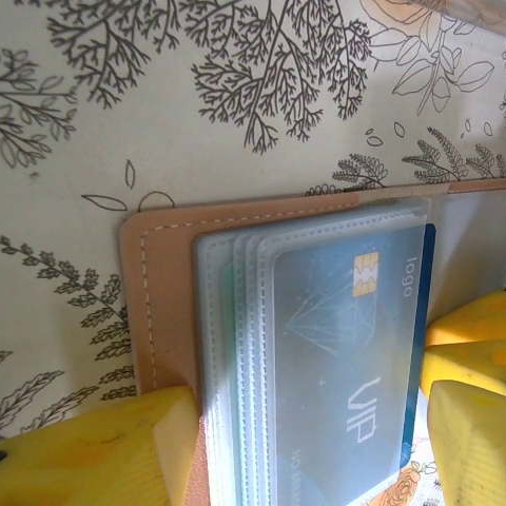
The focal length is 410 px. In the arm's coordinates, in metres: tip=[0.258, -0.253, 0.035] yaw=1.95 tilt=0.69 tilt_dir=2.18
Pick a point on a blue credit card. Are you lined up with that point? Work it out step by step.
Blue credit card: at (344, 358)
Spot straight below the gripper: (288, 386)
Offset right in the image: about 0.018 m
Offset up in the image: about 0.002 m
Image right, in the arm's axes = (cos(yaw), sin(yaw)) = (cos(1.95), sin(1.95)) = (-0.370, 0.929)
Image up, in the arm's axes = (-sin(yaw), cos(yaw)) = (-0.929, -0.370)
Move = offset right * image right + offset up * image up = 0.018 * (-0.370, 0.929) + 0.002 * (-0.929, -0.370) = (-0.009, 0.016) m
Target = tip + move = (0.258, -0.253) + (-0.009, 0.016) = (0.249, -0.237) m
Length of the move = sqrt((-0.009)^2 + 0.016^2) = 0.018 m
Lined up (within 0.02 m)? 0.018 < 0.02, so yes
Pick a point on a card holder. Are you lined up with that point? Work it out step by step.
Card holder: at (157, 295)
Spot straight below the gripper: (288, 386)
Offset right in the image: about -0.025 m
Offset up in the image: about 0.028 m
Image right, in the arm's axes = (cos(yaw), sin(yaw)) = (cos(1.95), sin(1.95)) = (-0.370, 0.929)
Image up, in the arm's axes = (-sin(yaw), cos(yaw)) = (-0.929, -0.370)
Move = offset right * image right + offset up * image up = -0.025 * (-0.370, 0.929) + 0.028 * (-0.929, -0.370) = (-0.017, -0.034) m
Target = tip + move = (0.258, -0.253) + (-0.017, -0.034) = (0.241, -0.287) m
Length of the move = sqrt((-0.017)^2 + (-0.034)^2) = 0.038 m
Lined up (within 0.02 m)? 0.038 >= 0.02, so no
